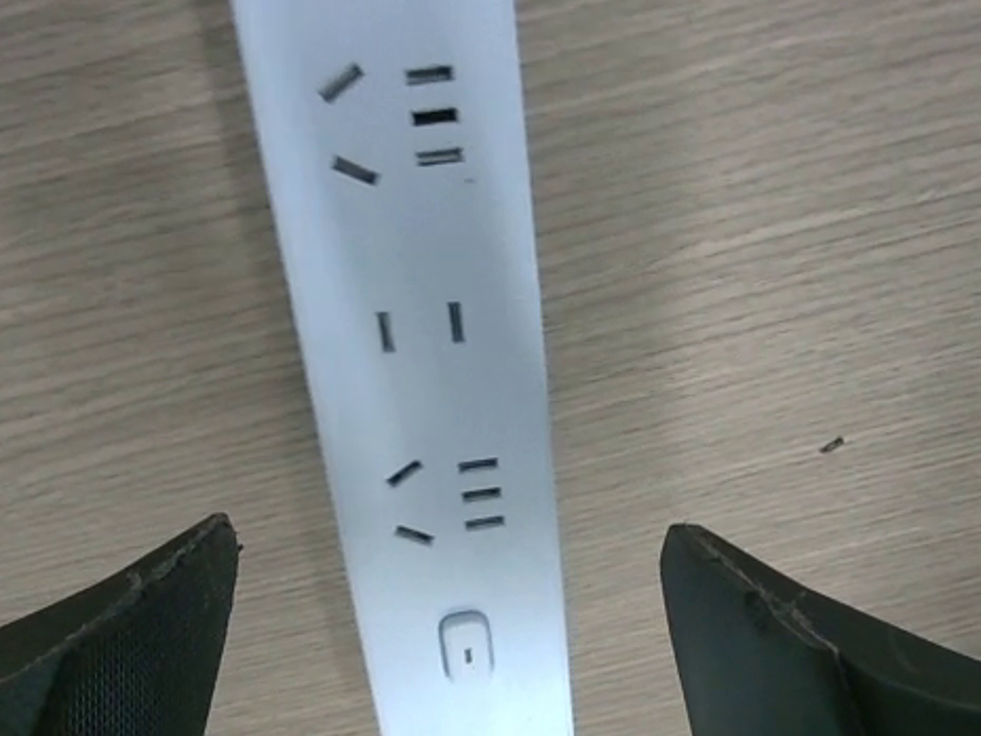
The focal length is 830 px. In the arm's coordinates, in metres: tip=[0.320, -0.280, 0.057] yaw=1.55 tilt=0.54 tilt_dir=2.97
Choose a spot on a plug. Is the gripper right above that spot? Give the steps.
Plug: pixel (376, 34)
Spot straight below the gripper: (449, 508)
Offset right in the picture ≈ -0.012 m
Offset up in the picture ≈ 0.084 m
Picture right, in the arm's axes = (cos(yaw), sin(yaw)) = (cos(1.55), sin(1.55)) = (0.021, 1.000)
Picture up, in the arm's axes = (-sin(yaw), cos(yaw)) = (-1.000, 0.021)
Move = offset right · picture right + offset up · picture up = -0.012 · (0.021, 1.000) + 0.084 · (-1.000, 0.021) = (-0.084, -0.010) m
New position = tip + move = (0.320, -0.280) + (-0.084, -0.010) = (0.236, -0.290) m
Length of the move = √((-0.084)² + (-0.010)²) = 0.085 m
Lined up (within 0.02 m)? 0.085 ≥ 0.02, so no
